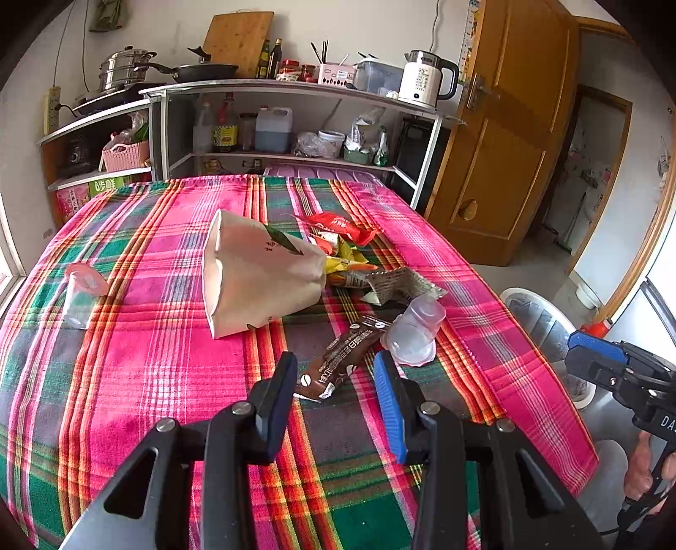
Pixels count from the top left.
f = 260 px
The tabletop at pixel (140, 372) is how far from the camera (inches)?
Depth: 5.2 inches.

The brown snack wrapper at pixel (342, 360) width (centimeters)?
2.4 centimeters, roughly.

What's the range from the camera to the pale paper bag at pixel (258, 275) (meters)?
I'd say 0.175 meters.

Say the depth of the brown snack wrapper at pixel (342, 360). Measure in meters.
Looks like 0.170 meters.

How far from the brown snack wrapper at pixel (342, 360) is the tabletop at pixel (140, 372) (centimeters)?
Best guess: 14.1 centimeters.

